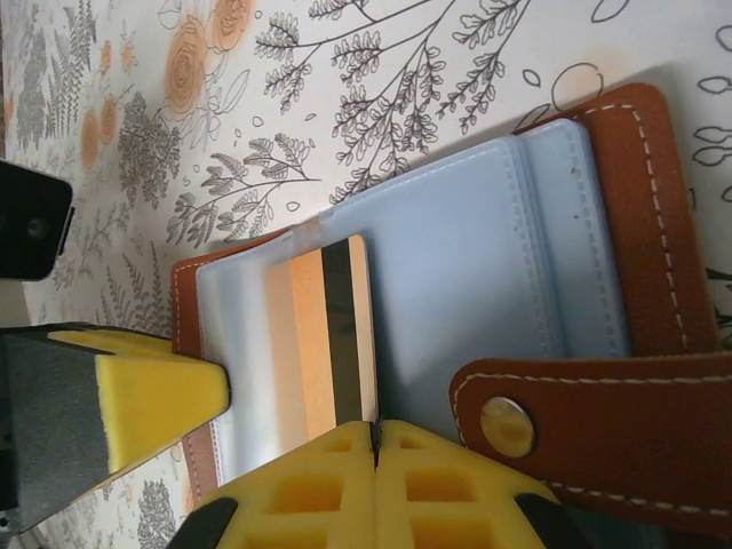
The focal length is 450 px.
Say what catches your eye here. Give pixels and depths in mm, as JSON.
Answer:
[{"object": "sleeves", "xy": [503, 275], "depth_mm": 82}, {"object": "metal snap", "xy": [508, 424], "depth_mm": 71}]

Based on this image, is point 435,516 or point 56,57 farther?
point 56,57

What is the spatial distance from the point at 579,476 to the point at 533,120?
6.3 centimetres

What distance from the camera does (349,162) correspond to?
122 mm

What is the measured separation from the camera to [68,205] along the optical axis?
18.3 cm

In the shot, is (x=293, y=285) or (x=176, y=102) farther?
(x=176, y=102)

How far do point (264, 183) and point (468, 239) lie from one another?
0.088m

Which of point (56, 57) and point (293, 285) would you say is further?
point (56, 57)

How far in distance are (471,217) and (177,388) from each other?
109mm

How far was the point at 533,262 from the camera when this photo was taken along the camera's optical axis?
7.8 centimetres

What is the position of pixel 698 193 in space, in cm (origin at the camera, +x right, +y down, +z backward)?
(5.1, -1.2, -6.8)

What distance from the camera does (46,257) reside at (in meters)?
0.180

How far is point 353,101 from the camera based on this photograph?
0.121 m

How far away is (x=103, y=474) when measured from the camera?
0.131 meters

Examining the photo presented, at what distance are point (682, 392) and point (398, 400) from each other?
2.28 inches

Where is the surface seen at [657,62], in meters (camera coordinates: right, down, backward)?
(0.047, -0.035, -0.072)

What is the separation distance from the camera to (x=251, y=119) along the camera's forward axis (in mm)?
157

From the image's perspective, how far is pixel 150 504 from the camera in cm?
23.0
